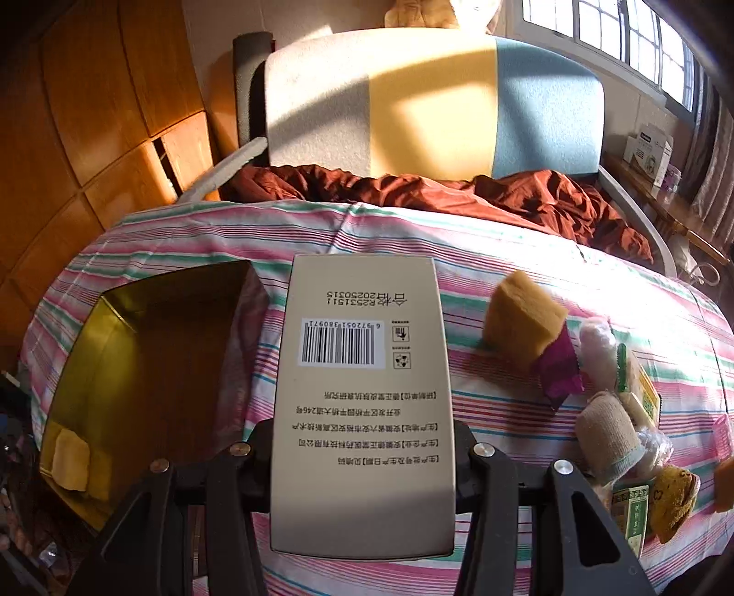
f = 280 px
> Camera-to-open gold tin at <138, 366> range? I need it in inches. A rough figure will do. If it isn't there, say "missing".
10 inches
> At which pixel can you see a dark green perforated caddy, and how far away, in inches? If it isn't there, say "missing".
missing
> Can you tell me whether the striped cloth at <504, 247> or point <266, 116> is closer to the camera? If it isn't there, say "missing".
the striped cloth at <504, 247>
> depth of the sponge block at <522, 317>
I need it in inches. A rough figure will do. If it isn't there, say "missing".
7 inches
